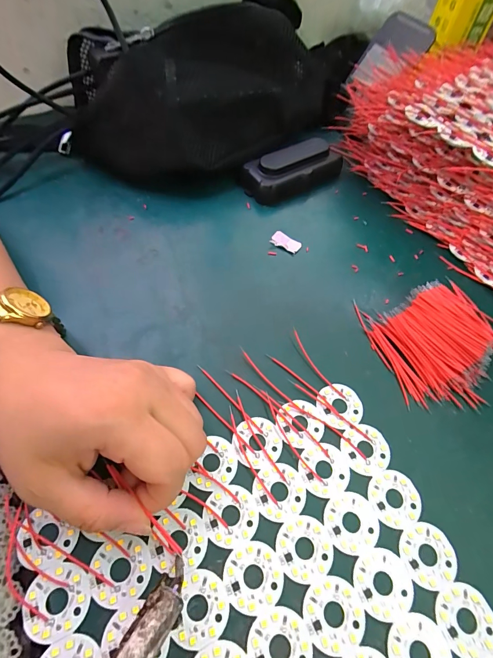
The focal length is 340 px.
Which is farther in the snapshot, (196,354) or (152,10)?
(152,10)

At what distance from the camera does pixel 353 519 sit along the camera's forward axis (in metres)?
0.20

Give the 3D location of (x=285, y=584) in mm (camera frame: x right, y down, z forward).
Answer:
(20, 133, 180)

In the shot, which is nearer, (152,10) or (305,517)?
(305,517)

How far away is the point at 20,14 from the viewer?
33.3cm

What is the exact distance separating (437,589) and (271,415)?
0.12m

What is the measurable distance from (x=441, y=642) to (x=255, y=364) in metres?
0.17

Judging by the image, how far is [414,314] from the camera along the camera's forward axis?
26.6cm

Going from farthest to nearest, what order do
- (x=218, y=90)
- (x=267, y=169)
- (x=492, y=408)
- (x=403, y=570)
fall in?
(x=267, y=169) > (x=218, y=90) > (x=492, y=408) > (x=403, y=570)

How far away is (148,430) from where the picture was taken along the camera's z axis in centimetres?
16.0

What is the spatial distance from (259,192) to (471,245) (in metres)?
0.20

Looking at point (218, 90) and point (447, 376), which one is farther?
point (218, 90)

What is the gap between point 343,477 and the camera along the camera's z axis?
0.687 ft

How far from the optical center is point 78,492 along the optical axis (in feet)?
0.53

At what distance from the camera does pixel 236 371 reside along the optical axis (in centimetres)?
24.1

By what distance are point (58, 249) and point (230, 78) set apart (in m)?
0.21

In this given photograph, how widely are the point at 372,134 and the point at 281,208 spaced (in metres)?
0.12

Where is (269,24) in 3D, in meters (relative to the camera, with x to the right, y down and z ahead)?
(0.022, -0.291, 0.328)

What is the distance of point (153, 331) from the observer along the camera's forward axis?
25.5cm

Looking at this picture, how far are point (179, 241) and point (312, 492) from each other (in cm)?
22.4

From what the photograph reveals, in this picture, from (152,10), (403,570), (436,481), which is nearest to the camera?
(403,570)

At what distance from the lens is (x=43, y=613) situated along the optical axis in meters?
0.17

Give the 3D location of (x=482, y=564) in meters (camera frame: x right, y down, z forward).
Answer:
(0.131, 0.131, 0.191)
